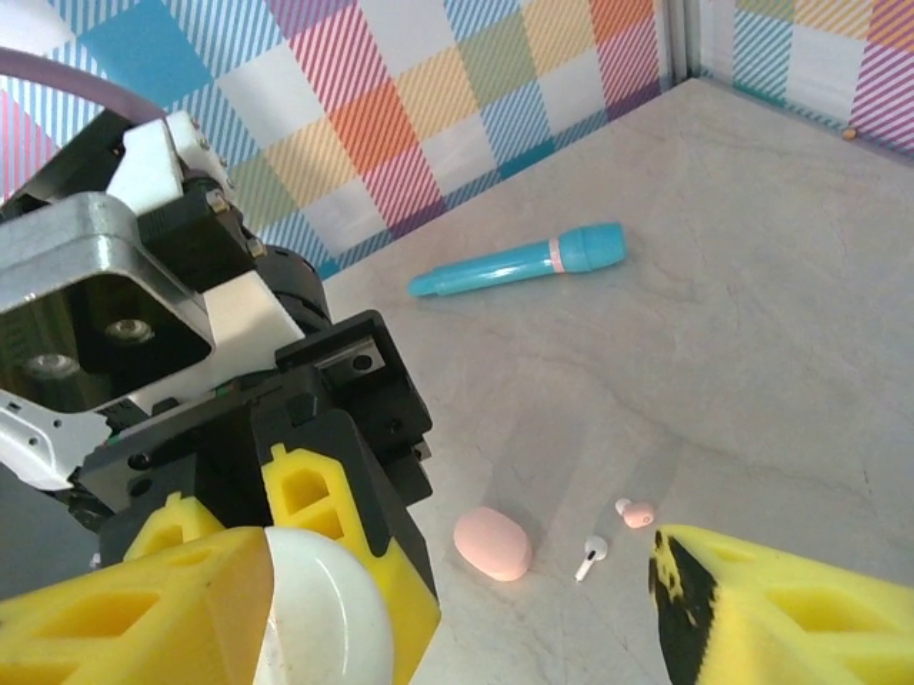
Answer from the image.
the pink earbud @ (x=636, y=514) lateral side relative to the gripper:
Right
the pink earbud @ (x=636, y=514) offset from the gripper tips along pointing direction:
9.1 inches
